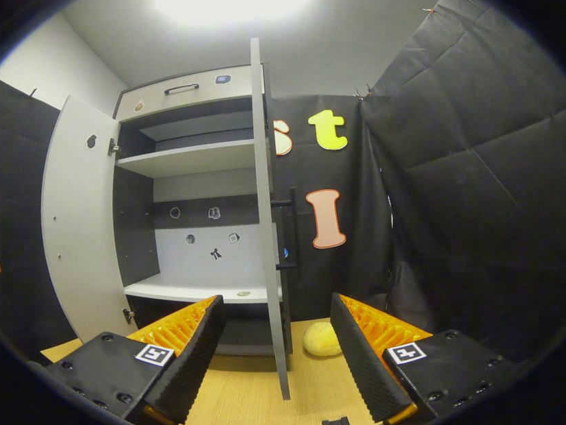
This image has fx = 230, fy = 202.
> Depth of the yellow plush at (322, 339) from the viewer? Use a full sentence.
From the viewpoint of this photo, the yellow plush at (322, 339) is 606mm away.
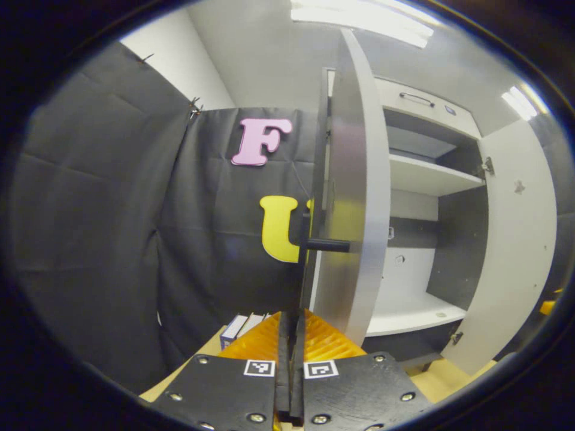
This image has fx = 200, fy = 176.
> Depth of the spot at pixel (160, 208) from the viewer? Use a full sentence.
From the viewpoint of this photo, the spot at pixel (160, 208) is 879mm away.
